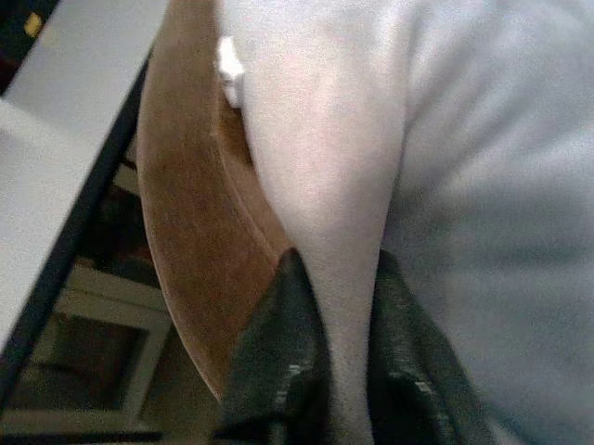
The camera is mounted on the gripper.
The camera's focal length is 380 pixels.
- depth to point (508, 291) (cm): 8.8
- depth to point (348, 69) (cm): 8.4
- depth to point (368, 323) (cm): 6.7
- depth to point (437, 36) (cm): 9.9
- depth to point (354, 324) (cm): 6.7
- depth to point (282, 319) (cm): 6.4
